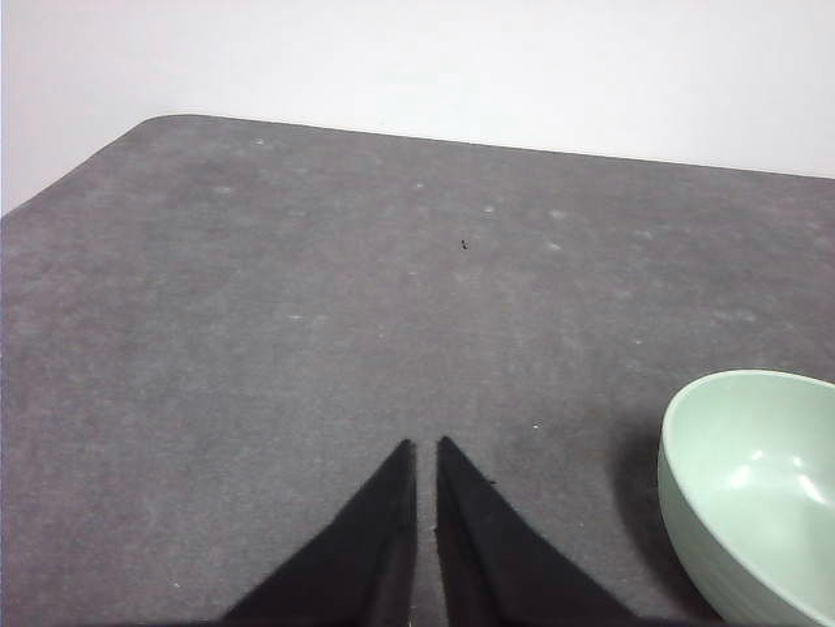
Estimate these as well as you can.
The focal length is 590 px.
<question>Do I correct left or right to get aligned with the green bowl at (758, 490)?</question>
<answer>Right</answer>
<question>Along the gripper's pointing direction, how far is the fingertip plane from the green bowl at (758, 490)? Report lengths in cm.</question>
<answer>About 13.3 cm</answer>
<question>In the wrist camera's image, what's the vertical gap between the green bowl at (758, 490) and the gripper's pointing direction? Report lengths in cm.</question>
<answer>Down 10.8 cm</answer>
